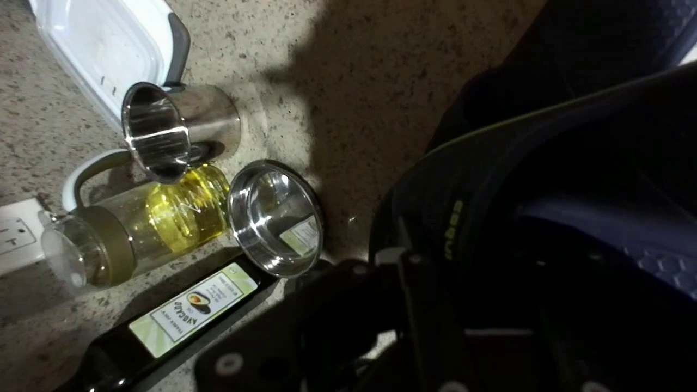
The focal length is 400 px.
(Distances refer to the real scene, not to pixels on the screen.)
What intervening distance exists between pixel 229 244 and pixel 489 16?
0.383 m

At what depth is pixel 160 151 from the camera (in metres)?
0.444

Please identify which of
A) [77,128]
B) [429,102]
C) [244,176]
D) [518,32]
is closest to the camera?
[518,32]

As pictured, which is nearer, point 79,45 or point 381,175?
point 381,175

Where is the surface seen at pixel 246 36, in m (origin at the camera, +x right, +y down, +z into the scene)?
(-0.109, -0.168, 0.418)

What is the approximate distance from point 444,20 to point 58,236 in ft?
1.289

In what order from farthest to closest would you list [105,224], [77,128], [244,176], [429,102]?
[77,128] > [244,176] > [105,224] > [429,102]

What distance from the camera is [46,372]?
0.360 metres

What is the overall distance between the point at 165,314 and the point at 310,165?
206 millimetres

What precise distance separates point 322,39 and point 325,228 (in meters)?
0.196

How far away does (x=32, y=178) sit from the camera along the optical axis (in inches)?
17.99

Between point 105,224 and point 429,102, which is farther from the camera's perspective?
point 105,224

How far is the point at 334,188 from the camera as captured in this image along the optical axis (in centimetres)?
42.3

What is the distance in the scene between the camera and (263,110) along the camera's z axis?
0.438 metres

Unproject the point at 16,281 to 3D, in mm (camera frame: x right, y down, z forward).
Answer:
(-321, 81, 383)

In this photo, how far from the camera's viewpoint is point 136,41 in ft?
1.627

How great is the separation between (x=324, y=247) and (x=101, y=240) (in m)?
0.219

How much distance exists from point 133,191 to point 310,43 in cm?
24.8

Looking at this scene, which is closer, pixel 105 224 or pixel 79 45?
pixel 105 224

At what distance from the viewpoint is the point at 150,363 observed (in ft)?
1.153

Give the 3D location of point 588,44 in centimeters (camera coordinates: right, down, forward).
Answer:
(15.1, -9.7, 25.5)

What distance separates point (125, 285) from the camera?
1.444 ft

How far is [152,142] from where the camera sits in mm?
443
